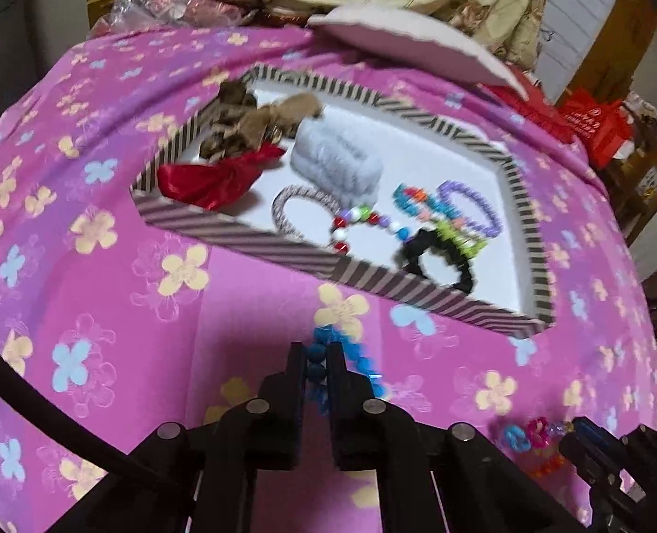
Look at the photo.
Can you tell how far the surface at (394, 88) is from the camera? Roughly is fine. Around 0.38 metres.
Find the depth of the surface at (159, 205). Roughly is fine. Around 0.16 metres.
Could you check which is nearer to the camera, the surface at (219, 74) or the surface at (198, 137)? The surface at (198, 137).
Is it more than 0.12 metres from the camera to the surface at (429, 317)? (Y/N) Y.
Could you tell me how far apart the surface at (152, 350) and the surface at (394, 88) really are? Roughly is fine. Around 0.46 metres.
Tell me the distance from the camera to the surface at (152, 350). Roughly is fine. Around 0.15 metres.
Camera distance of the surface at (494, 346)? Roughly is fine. Around 0.20 metres.
